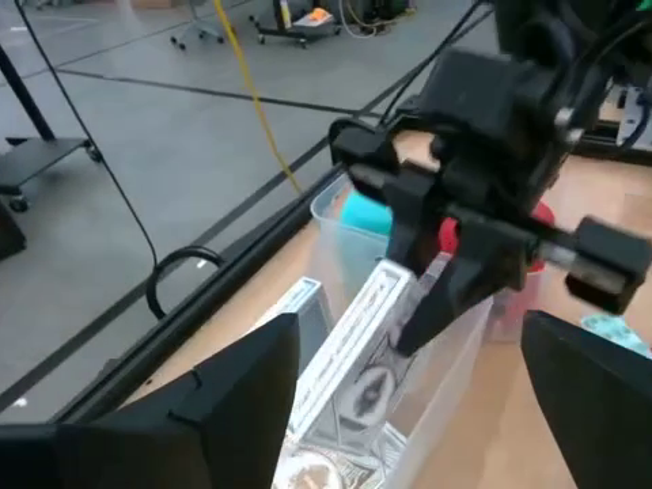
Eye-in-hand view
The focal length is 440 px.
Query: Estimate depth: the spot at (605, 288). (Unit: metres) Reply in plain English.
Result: From where the picture was taken, the spot at (605, 288) is about 0.193 metres away.
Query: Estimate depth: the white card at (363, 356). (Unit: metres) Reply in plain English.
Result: From where the picture was taken, the white card at (363, 356) is about 0.207 metres away.
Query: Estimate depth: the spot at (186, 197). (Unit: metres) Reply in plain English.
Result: From where the picture was taken, the spot at (186, 197) is about 2.344 metres away.
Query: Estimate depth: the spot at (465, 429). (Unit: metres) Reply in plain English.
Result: From where the picture was taken, the spot at (465, 429) is about 0.278 metres away.
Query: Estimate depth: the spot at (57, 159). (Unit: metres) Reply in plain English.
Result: From where the picture was taken, the spot at (57, 159) is about 2.657 metres away.
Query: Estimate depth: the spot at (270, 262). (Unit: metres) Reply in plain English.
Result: From where the picture was taken, the spot at (270, 262) is about 0.443 metres away.
